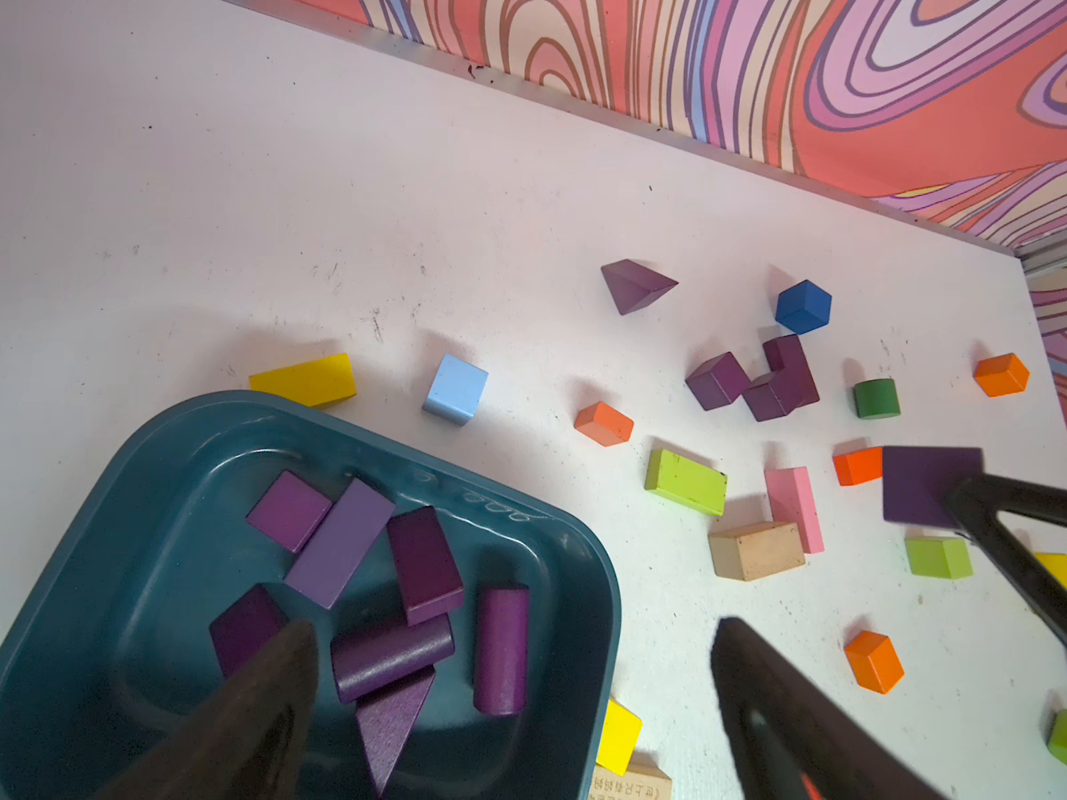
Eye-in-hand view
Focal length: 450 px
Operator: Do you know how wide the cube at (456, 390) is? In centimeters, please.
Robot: about 2.9 cm
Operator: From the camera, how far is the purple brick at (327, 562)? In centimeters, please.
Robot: about 23.9 cm
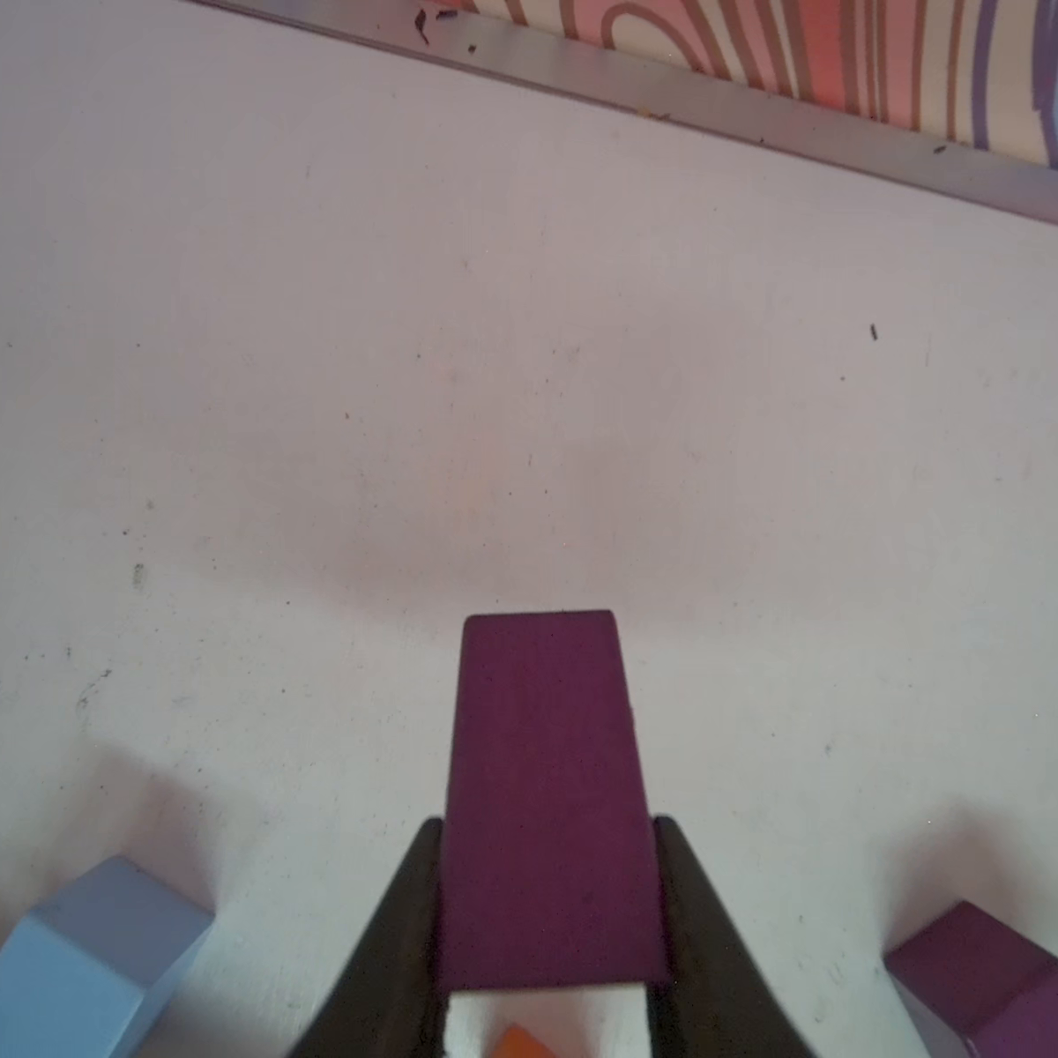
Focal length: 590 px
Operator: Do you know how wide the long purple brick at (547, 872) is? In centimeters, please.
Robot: about 2.9 cm
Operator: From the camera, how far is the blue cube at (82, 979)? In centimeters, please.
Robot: about 11.9 cm
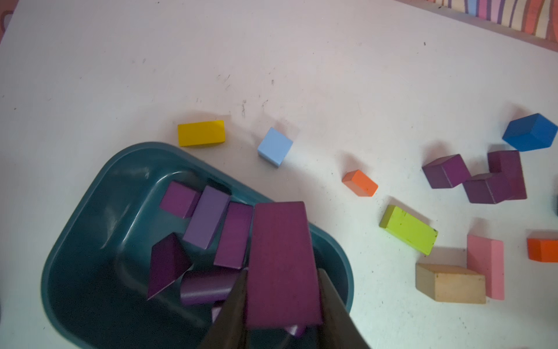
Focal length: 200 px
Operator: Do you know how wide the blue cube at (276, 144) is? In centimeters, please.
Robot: about 3.0 cm
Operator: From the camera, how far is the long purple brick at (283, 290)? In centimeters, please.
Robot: about 7.8 cm
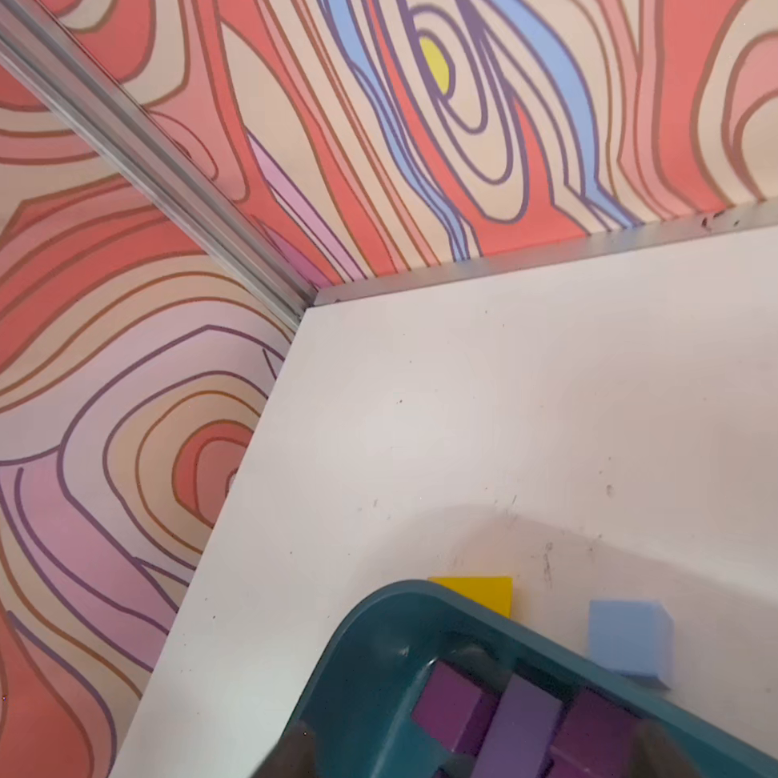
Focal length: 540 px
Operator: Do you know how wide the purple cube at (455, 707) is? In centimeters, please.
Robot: about 3.5 cm
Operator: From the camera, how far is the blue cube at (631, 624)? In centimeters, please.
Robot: about 23.7 cm
